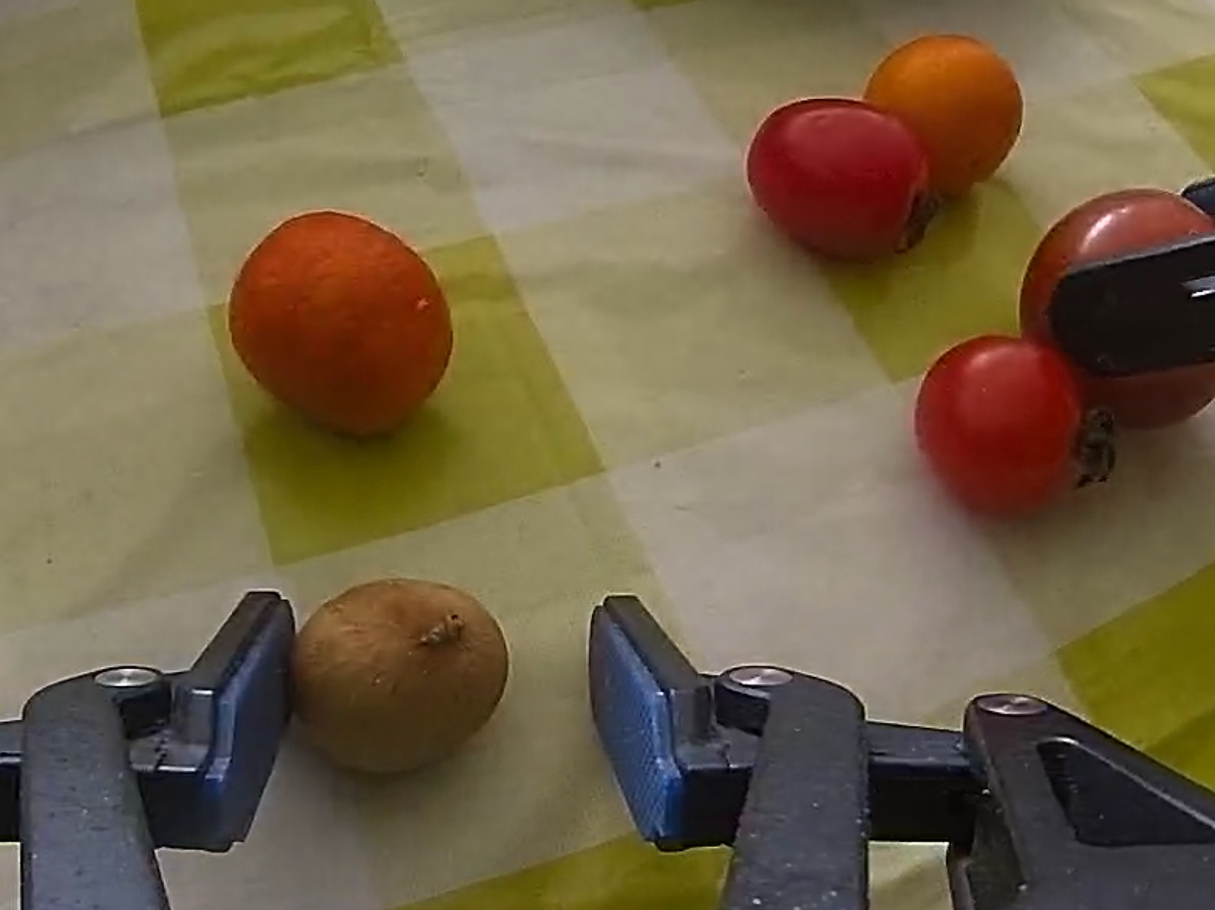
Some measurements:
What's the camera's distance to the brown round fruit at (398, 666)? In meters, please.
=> 0.138 meters
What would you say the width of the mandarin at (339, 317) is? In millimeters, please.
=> 36 millimeters
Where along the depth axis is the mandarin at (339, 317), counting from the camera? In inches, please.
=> 6.7 inches
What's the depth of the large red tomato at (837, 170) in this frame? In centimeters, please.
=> 19.9 centimeters
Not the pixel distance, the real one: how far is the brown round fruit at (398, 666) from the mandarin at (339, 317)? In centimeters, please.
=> 5.5 centimeters
